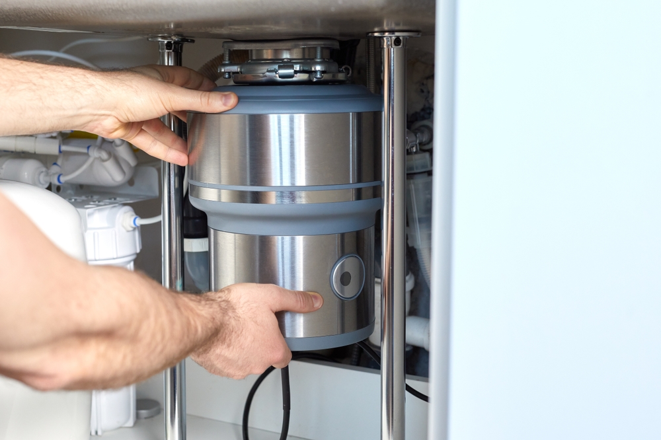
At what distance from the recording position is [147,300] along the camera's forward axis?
438 mm

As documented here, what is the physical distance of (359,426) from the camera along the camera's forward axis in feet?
3.30

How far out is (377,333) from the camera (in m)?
1.00

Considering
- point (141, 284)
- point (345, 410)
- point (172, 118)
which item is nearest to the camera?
point (141, 284)

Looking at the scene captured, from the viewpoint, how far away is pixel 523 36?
365 millimetres

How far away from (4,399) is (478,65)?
0.62 m

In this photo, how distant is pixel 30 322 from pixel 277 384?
2.47 feet

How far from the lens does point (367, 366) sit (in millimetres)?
1066

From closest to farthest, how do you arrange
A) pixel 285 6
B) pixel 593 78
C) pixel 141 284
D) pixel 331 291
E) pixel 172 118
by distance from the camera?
pixel 593 78, pixel 141 284, pixel 285 6, pixel 331 291, pixel 172 118

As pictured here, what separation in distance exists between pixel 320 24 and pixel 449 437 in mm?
427

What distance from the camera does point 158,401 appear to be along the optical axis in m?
1.19

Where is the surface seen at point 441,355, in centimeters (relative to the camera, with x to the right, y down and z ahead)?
(7, 9, 40)

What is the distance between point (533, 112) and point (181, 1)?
34 cm

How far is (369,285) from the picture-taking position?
2.42 feet

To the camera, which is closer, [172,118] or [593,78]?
[593,78]

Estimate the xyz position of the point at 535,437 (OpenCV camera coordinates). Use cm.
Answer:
(13, 14, 40)

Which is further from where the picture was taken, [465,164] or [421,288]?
[421,288]

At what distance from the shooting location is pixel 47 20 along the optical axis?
719mm

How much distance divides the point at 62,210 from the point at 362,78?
0.56 meters

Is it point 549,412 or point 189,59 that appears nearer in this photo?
point 549,412

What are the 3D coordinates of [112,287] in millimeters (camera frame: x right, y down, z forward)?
(-147, 46, 409)

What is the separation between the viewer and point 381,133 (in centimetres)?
70

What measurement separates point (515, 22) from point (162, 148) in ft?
1.74
